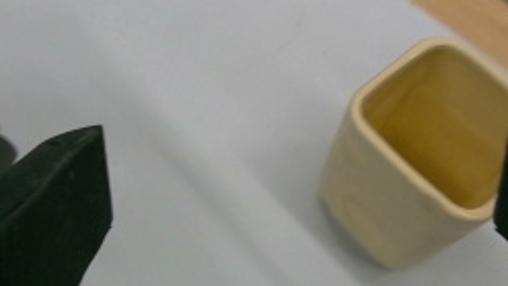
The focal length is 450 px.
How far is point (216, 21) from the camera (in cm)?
37.5
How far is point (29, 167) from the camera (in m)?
0.07
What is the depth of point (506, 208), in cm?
9.3
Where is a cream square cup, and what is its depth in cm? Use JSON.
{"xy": [439, 173], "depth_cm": 29.1}
